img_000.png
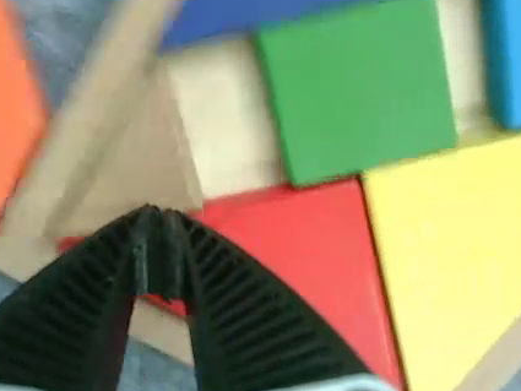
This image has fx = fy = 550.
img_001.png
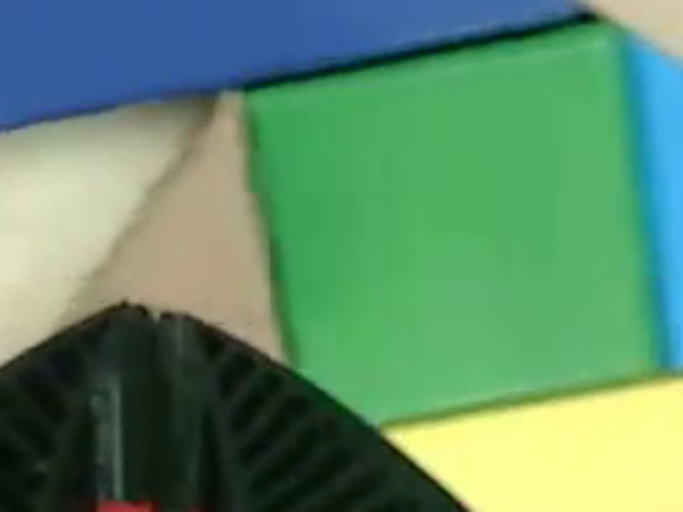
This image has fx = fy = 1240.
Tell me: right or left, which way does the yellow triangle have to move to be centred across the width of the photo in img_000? left
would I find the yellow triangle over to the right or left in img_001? right
